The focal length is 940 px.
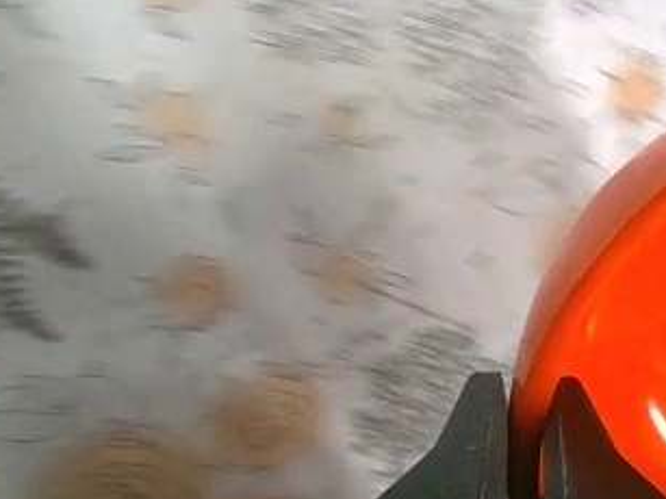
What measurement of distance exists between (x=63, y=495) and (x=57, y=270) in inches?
2.22

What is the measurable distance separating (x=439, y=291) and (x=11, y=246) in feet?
0.35

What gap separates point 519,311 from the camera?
270 millimetres

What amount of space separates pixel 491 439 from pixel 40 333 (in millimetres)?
159

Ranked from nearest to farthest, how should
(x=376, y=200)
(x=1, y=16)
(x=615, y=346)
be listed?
1. (x=615, y=346)
2. (x=1, y=16)
3. (x=376, y=200)

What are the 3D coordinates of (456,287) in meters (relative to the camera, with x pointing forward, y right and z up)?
(0.265, 0.036, -0.011)

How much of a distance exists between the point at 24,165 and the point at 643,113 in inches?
6.58

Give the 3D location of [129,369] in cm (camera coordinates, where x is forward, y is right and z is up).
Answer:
(24.8, -4.9, -3.0)

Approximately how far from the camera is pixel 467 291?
0.27 meters

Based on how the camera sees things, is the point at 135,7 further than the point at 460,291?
No

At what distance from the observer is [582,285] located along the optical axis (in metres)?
0.11

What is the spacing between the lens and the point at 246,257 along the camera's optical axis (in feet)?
0.82

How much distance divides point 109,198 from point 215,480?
0.255 feet

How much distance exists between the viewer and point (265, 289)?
0.25 meters

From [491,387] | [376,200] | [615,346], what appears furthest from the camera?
[376,200]

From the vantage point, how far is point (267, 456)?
25.9 centimetres

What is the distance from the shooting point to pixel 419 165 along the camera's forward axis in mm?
258

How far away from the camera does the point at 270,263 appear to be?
253 millimetres

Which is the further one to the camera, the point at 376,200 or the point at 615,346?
the point at 376,200

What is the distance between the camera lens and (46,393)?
245 mm

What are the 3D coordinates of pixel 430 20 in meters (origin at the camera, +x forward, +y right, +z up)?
(0.253, 0.027, 0.062)

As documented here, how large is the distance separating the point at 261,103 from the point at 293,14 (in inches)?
0.95

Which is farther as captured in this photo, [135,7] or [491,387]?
[135,7]
